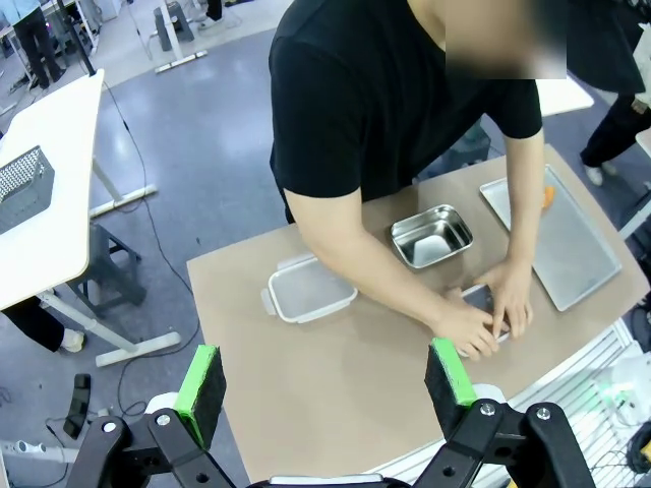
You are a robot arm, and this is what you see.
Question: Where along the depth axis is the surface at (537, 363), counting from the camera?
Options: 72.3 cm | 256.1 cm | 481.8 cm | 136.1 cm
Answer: 72.3 cm

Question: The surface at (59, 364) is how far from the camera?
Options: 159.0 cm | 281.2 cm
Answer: 159.0 cm

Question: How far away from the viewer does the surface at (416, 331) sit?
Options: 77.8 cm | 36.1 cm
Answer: 77.8 cm

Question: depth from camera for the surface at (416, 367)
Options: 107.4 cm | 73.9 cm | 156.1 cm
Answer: 73.9 cm

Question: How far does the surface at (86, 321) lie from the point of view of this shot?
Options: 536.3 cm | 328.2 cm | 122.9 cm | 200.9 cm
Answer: 122.9 cm

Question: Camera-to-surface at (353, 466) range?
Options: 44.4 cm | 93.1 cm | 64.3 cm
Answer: 64.3 cm

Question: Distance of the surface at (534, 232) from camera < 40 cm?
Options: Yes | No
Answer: No

